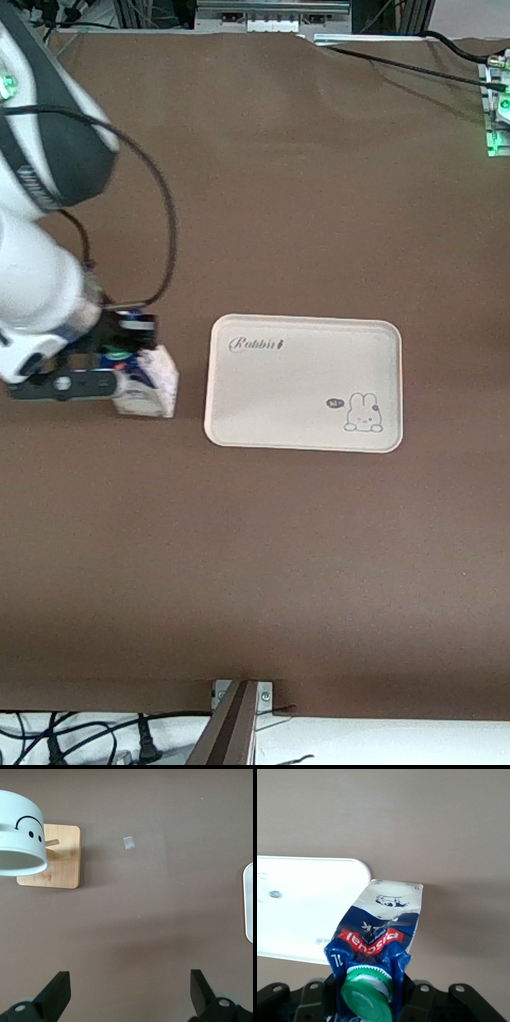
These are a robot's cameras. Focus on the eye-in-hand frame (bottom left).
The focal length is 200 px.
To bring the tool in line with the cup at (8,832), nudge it left.
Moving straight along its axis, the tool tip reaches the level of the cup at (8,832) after 0.093 meters.
